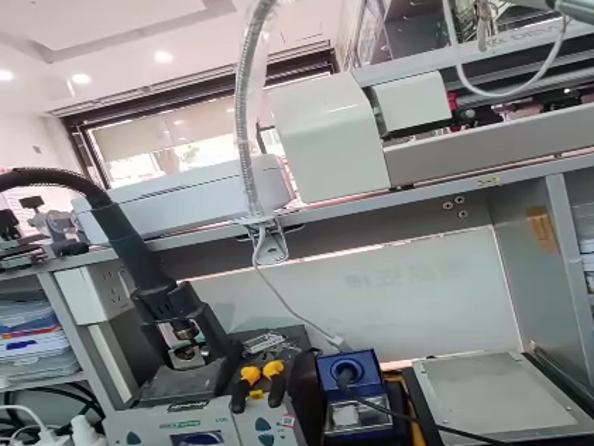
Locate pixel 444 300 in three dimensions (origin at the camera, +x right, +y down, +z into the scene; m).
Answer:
(0.208, 0.147, 0.635)

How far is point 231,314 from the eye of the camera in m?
0.663

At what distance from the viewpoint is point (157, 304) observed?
0.451 metres

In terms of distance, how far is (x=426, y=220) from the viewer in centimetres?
61.6

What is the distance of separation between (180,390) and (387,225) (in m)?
0.378

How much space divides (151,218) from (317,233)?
0.809ft

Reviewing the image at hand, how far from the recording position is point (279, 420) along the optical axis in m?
0.395

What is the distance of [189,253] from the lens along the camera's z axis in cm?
65.3

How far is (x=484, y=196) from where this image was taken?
596mm

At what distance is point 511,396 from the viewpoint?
1.435ft

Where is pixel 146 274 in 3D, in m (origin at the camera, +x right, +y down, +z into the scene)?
(-0.155, 0.070, 0.454)

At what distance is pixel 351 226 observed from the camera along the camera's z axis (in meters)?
0.630

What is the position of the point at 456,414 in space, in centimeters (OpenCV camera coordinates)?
(15.6, 24.9, 42.6)

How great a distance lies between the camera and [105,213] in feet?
1.379
